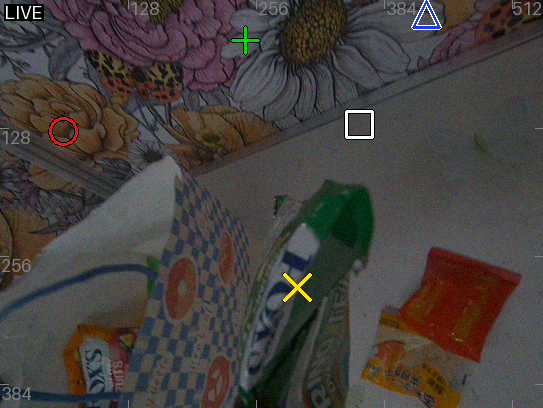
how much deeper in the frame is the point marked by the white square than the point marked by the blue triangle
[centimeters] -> Looks like 7.4 centimeters.
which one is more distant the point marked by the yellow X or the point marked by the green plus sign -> The point marked by the green plus sign is the farther one.
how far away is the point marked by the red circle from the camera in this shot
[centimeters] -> The point marked by the red circle sits about 68.4 centimeters away.
